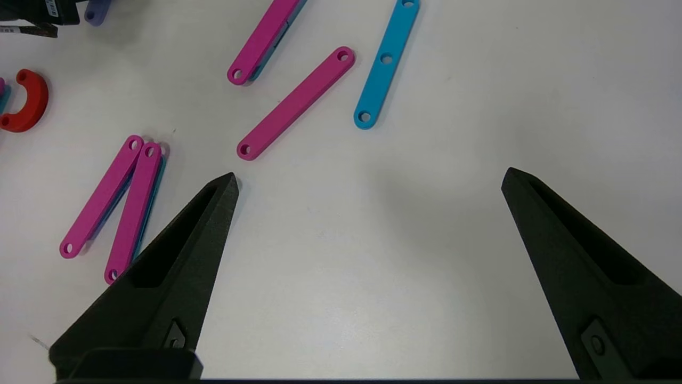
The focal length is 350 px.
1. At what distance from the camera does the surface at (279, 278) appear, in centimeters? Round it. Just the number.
27
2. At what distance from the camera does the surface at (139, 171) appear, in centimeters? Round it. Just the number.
31
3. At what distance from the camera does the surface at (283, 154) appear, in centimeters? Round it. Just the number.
29
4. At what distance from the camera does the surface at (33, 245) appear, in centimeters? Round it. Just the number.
34
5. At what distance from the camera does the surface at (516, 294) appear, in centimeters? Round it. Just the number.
24
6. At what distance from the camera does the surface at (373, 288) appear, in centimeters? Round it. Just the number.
26
